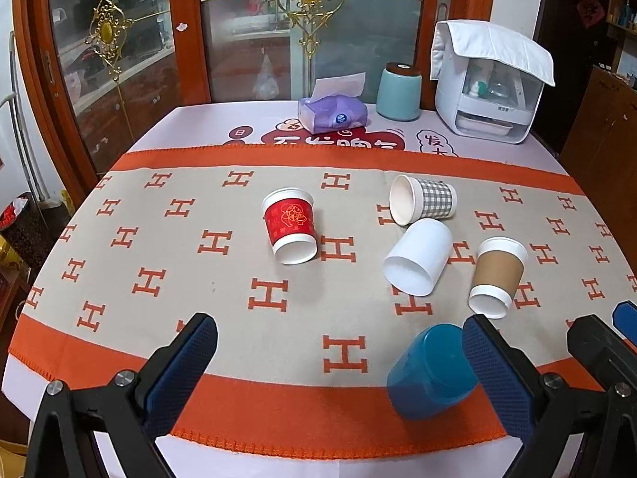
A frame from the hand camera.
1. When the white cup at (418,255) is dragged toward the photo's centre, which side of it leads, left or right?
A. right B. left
B.
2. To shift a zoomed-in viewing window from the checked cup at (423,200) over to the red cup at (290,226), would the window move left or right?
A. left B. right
A.
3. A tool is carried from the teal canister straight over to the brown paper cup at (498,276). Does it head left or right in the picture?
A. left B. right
B.
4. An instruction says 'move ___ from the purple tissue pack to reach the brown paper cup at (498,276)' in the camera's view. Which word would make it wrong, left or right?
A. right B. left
B.
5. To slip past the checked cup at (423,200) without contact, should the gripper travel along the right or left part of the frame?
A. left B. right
A.
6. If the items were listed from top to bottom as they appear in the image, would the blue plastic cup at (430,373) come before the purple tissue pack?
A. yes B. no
B.
